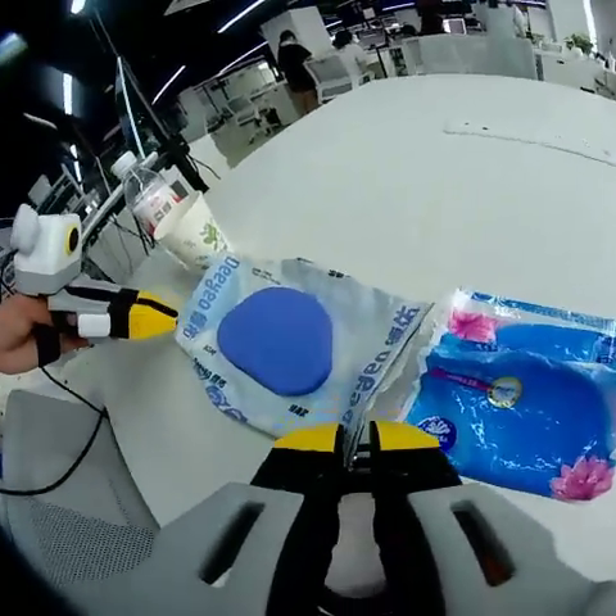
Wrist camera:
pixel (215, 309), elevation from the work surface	16 mm
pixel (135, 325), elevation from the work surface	59 mm
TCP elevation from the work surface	20 mm
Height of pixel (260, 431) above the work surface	0 mm
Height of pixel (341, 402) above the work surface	0 mm
